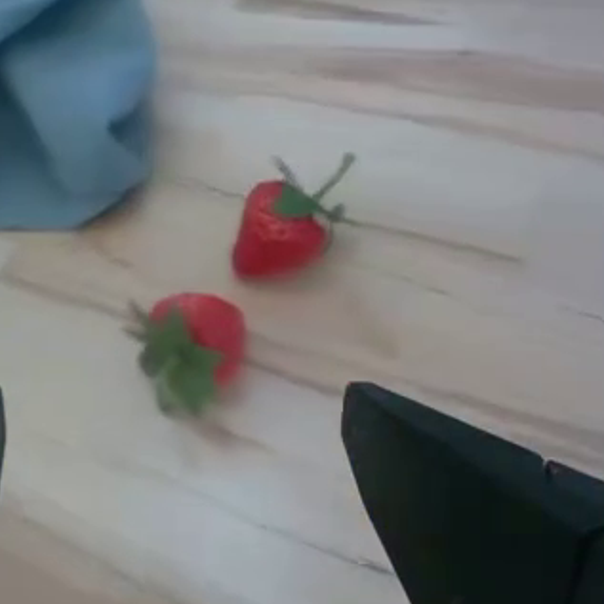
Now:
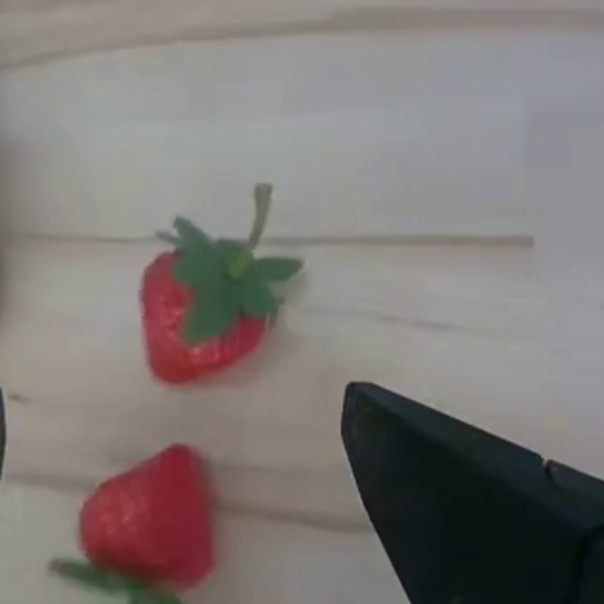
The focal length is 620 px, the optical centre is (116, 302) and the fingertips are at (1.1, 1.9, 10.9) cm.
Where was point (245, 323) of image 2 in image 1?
[311, 224]
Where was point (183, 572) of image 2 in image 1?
[215, 359]
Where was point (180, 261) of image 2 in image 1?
[277, 187]
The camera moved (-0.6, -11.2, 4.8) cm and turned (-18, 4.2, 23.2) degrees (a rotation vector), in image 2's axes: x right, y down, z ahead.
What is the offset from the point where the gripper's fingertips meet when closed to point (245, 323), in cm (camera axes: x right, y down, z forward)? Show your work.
Match in image 1: (311, 224)
Lens distortion: small
Corrected for the turn = (311, 224) rotated by (18, -4.2, -23.2) degrees = (190, -52)
Disparity in y = -52 − 323 = -375 px
Pixels from centre = -52 − 302 = -354 px
Depth = (focal length × move down − pixels from centre × move ahead) / disparity = (620 × (-11.2) − (-354) × 4.8) / (-375) = (-6944 − (-1699.2)) / (-375) = -5244.8 / (-375) = 14.0 cm
Right of the camera = (x − centre x) × depth / focal length = (245 − 116) × 14.0 / 620 = 2.9 cm
Down from the camera = (y − centre y) × depth / focal length = (323 − 302) × 14.0 / 620 = 0.5 cm
Offset = (right, down, depth) − fingertips = (2.9, 0.5, 14.0) − (1.1, 1.9, 10.9) = (1.8, -1.4, 3.1) cm
Between the fingers? no
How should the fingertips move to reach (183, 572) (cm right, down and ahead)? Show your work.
Match in image 1: (215, 359)
Lens distortion: small
Corrected for the turn = (215, 359) rotated by (18, -4.2, -23.2) degrees = (147, 132)
Disparity in y = 132 − 572 = -440 px
Pixels from centre = 132 − 302 = -170 px
Depth = (focal length × move down − pixels from centre × move ahead) / disparity = (620 × (-11.2) − (-170) × 4.8) / (-440) = (-6944 − (-816)) / (-440) = -6128 / (-440) = 13.9 cm
Right of the camera = (x − centre x) × depth / focal length = (183 − 116) × 13.9 / 620 = 1.5 cm
Down from the camera = (y − centre y) × depth / focal length = (572 − 302) × 13.9 / 620 = 6.1 cm
Offset = (right, down, depth) − fingertips = (1.5, 6.1, 13.9) − (1.1, 1.9, 10.9) = (0.4, 4.2, 3.0) cm
Between the fingers? no
